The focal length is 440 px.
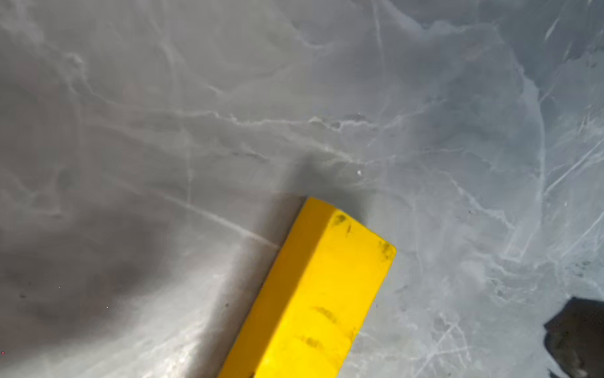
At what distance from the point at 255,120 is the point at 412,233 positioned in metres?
0.07

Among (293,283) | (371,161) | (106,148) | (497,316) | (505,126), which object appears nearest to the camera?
(106,148)

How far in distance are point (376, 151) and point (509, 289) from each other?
105mm

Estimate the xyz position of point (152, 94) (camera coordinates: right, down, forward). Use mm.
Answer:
(-36, -21, 104)

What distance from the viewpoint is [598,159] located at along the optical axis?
0.22 metres

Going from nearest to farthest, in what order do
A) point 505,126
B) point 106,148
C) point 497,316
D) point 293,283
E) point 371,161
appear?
1. point 106,148
2. point 293,283
3. point 371,161
4. point 505,126
5. point 497,316

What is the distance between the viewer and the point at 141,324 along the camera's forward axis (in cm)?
11.3

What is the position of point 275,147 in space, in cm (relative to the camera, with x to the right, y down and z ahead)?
(-0.8, -1.1, 12.5)

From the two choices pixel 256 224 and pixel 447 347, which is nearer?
pixel 256 224

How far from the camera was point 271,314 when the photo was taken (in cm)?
12.2

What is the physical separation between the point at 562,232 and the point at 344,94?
14.7 cm

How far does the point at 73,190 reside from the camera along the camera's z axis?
3.85 inches

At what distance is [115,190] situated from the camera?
0.10 metres

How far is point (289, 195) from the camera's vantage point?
0.429 feet

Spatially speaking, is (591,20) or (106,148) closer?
(106,148)

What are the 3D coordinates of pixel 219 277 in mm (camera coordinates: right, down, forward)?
(-24, 23, 123)

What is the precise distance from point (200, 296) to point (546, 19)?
0.538 feet

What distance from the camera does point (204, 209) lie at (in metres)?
0.12

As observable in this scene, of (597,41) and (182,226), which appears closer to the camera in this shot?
(182,226)

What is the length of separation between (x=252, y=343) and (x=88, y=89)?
74 mm

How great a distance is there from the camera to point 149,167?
0.11m

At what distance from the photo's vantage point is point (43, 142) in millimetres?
93

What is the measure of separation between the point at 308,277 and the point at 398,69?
69mm
